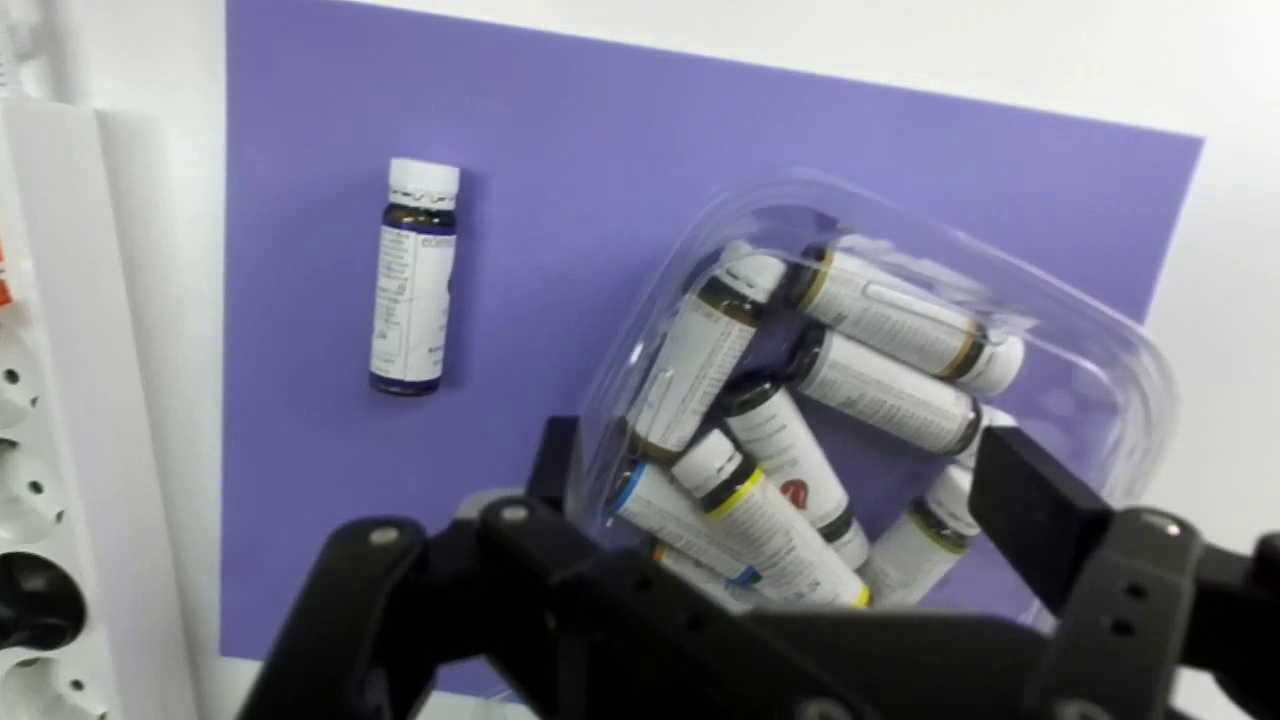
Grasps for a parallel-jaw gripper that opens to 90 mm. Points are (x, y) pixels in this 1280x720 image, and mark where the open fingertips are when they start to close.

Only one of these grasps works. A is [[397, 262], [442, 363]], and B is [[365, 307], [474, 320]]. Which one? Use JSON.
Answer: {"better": "B", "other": "too_narrow"}

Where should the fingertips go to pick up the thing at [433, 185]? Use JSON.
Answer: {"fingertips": [[360, 266], [486, 288]]}

